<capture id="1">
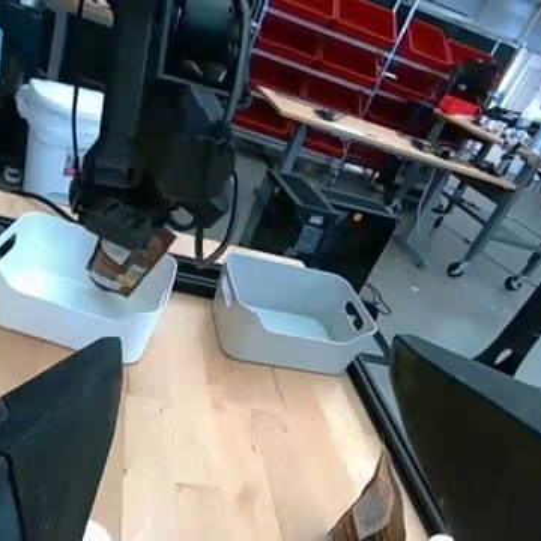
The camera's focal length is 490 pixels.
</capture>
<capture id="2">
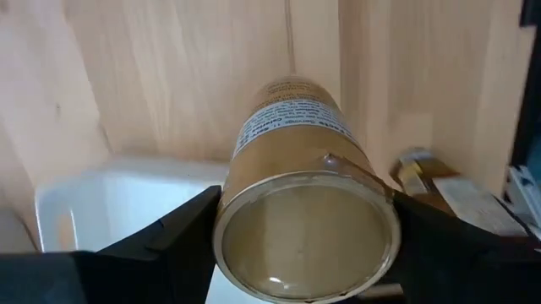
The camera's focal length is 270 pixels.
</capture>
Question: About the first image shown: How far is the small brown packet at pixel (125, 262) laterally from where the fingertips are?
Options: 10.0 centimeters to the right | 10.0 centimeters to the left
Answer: 10.0 centimeters to the left

